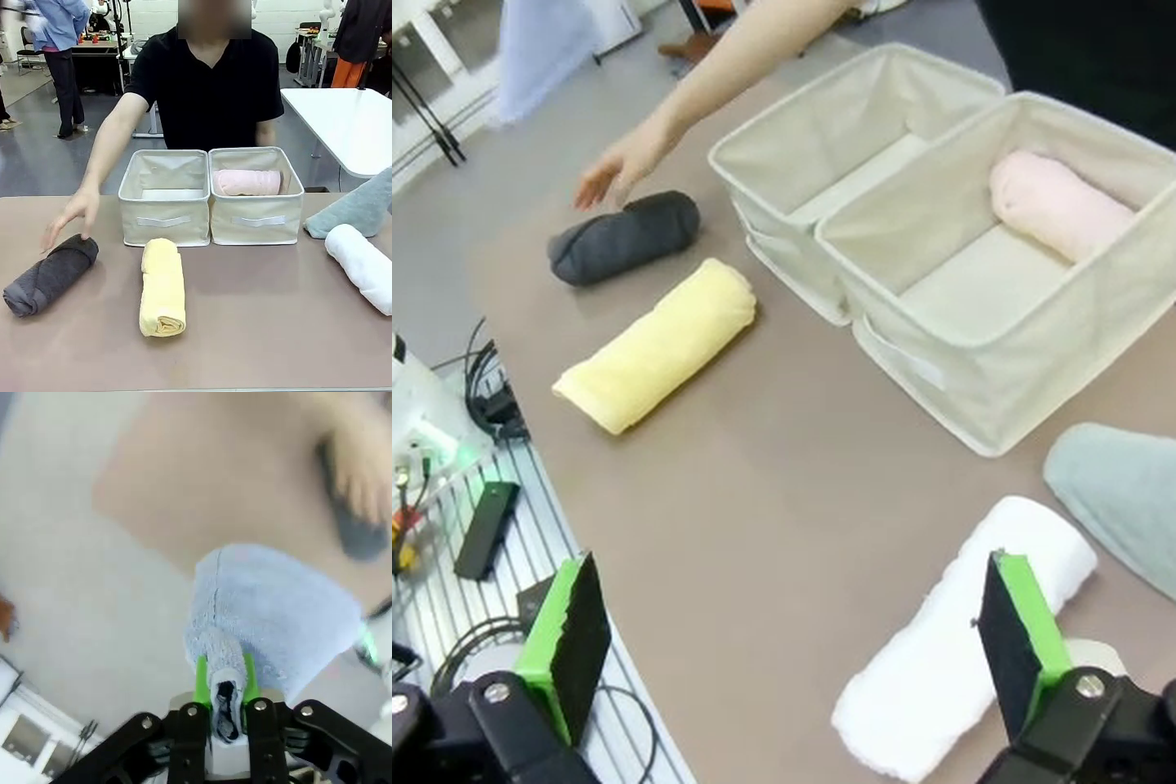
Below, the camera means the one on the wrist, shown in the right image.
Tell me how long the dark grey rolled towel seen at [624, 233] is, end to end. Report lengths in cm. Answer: 21.2cm
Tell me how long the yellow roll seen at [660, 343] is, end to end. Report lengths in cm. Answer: 21.7cm
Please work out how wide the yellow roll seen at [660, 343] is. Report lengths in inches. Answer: 3.2in
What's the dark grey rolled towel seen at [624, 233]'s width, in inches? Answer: 3.1in
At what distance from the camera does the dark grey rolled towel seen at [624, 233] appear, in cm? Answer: 86.7cm
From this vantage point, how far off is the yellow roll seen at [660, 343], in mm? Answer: 712mm
